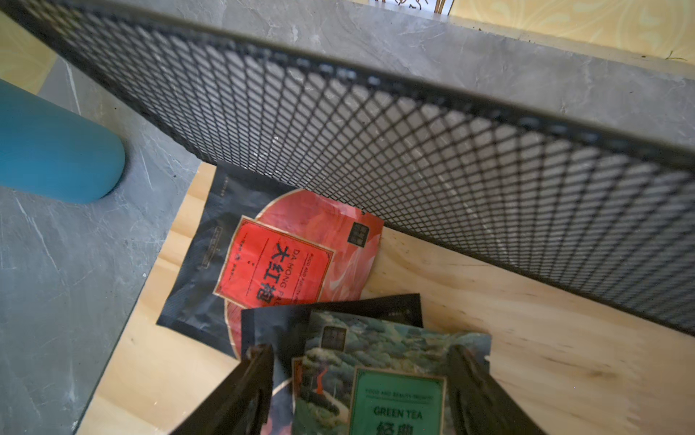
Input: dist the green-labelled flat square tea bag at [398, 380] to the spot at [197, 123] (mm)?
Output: 119mm
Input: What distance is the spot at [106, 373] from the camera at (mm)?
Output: 114mm
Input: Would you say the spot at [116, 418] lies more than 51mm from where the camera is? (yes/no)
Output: yes
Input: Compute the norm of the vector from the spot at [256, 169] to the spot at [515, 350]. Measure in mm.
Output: 137mm
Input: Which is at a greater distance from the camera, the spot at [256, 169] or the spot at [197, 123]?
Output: the spot at [256, 169]
